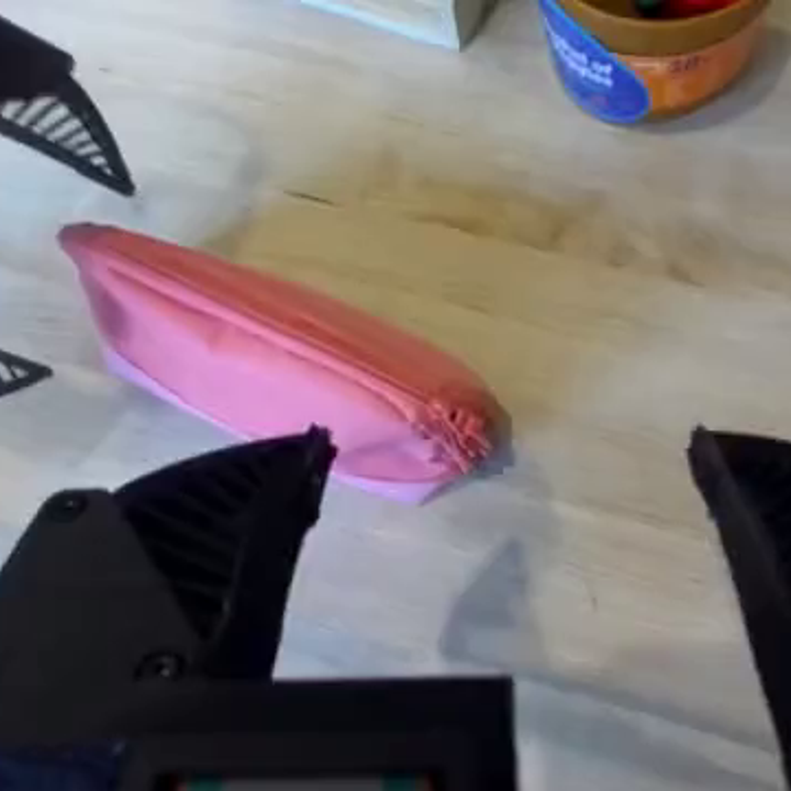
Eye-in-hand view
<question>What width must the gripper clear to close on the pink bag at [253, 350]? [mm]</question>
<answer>80</answer>
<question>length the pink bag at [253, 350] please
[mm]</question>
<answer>212</answer>
